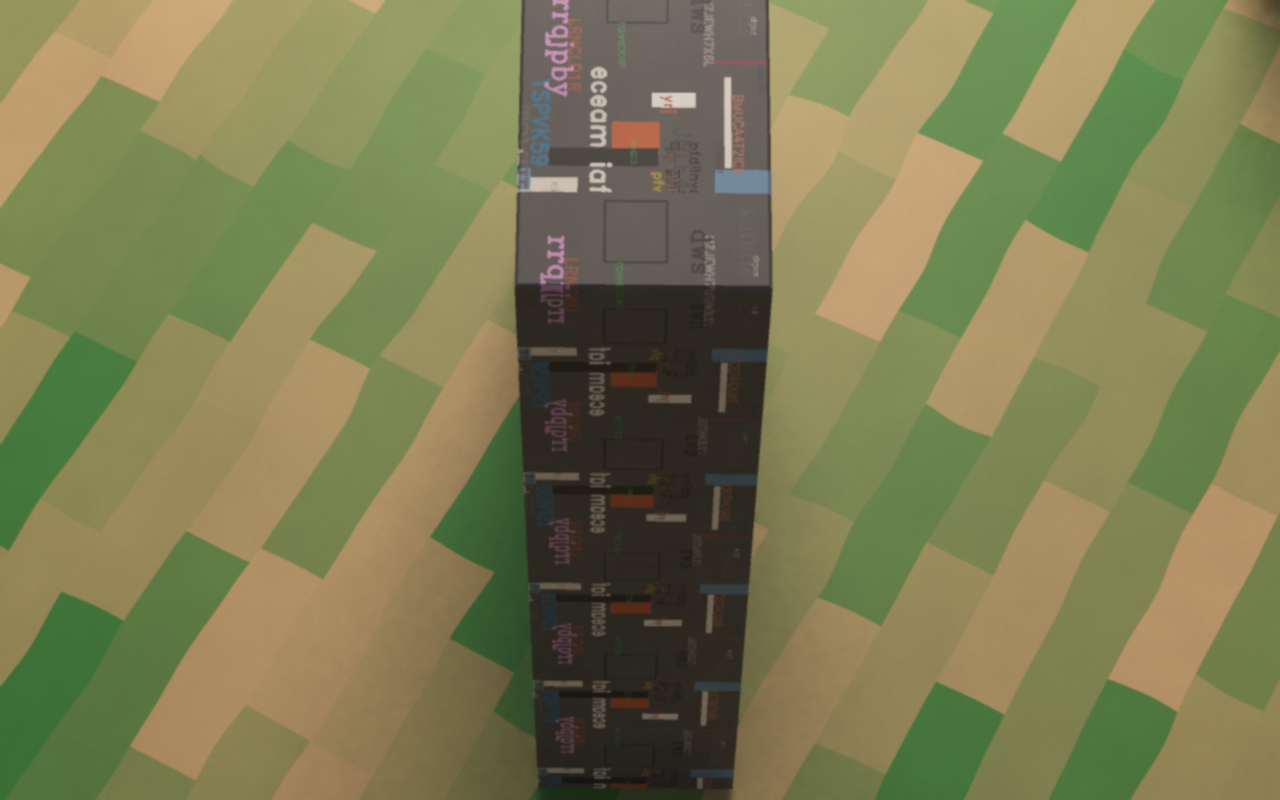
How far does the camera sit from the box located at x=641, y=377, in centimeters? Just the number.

81.3

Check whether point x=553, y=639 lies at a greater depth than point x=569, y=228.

yes

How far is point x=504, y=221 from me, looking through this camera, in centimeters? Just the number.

112.0

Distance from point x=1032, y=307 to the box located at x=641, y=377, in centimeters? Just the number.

31.8

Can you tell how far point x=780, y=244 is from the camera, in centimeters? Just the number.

111.7

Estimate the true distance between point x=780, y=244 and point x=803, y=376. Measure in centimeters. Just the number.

4.7

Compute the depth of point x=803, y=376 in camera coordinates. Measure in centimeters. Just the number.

109.6

